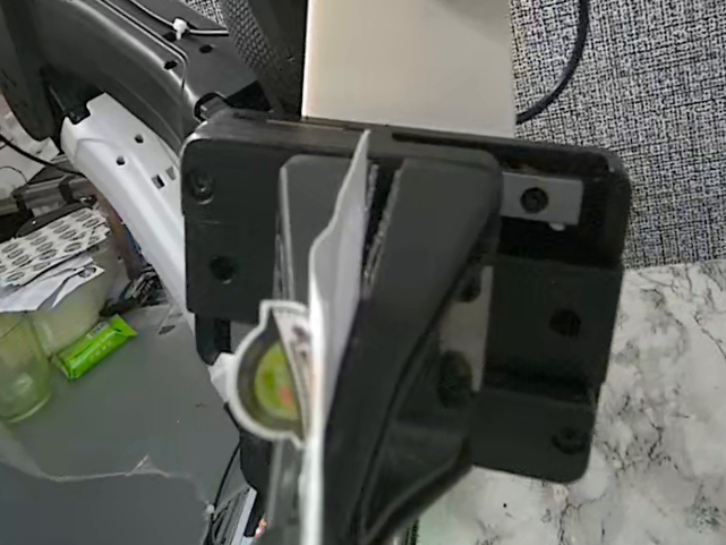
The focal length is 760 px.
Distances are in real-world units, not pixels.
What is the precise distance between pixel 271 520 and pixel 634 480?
1.590 ft

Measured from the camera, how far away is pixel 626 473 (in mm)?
562

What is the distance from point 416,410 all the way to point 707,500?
0.456 metres

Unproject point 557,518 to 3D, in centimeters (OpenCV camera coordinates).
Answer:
(12.6, 14.7, 54.8)

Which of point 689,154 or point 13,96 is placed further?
point 689,154

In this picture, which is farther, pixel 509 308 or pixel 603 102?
pixel 603 102

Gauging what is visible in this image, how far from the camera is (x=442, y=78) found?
0.154 m

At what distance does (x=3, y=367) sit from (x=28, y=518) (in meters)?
0.187

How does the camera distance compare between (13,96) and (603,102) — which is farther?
(603,102)

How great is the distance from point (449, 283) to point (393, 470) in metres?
0.031

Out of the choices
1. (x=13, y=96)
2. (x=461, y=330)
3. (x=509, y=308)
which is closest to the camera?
(x=461, y=330)

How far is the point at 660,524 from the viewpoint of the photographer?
525 millimetres

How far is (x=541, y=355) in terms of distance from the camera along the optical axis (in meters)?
0.177

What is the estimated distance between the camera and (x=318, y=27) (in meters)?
0.147

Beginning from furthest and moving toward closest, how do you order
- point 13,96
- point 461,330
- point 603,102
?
point 603,102 > point 13,96 > point 461,330

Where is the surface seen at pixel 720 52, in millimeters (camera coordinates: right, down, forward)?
(316, -186, 684)

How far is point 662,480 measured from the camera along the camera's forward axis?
0.550 meters

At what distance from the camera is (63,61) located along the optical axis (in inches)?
16.24

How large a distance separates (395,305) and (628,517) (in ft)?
1.488

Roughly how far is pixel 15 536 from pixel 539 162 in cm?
65.4

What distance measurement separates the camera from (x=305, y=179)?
0.498 ft

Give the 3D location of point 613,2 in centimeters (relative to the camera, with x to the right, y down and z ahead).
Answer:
(22.3, -22.8, 67.4)

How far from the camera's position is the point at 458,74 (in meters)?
0.153
